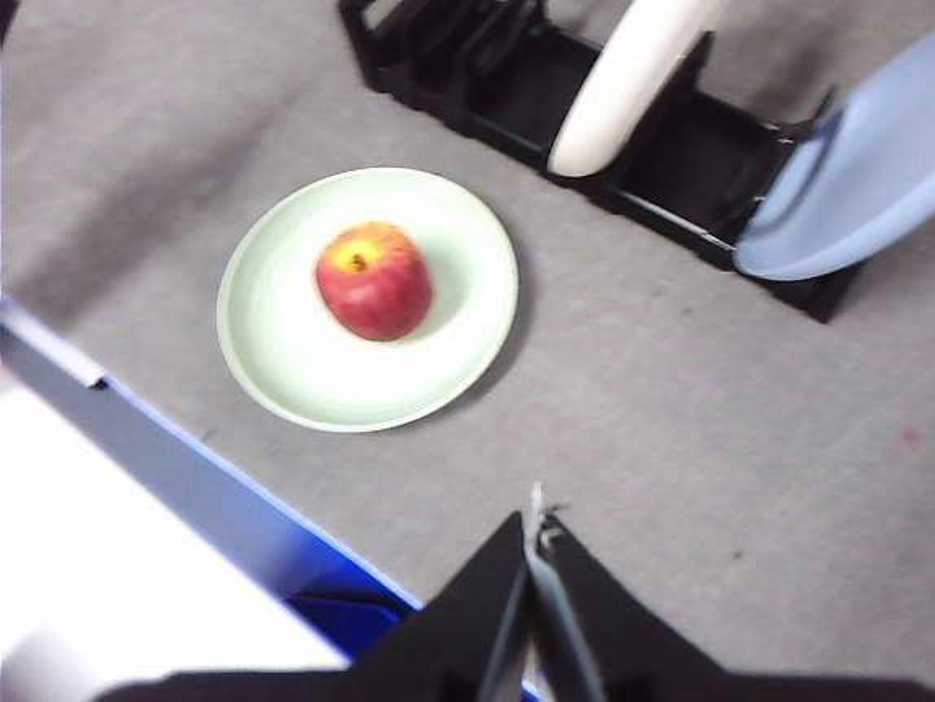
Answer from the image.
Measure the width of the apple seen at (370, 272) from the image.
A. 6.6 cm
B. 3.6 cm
A
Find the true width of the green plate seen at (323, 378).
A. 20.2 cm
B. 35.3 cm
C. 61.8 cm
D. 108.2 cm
A
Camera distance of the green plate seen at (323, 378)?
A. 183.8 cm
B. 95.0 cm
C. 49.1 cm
C
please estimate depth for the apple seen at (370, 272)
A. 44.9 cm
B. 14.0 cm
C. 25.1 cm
A
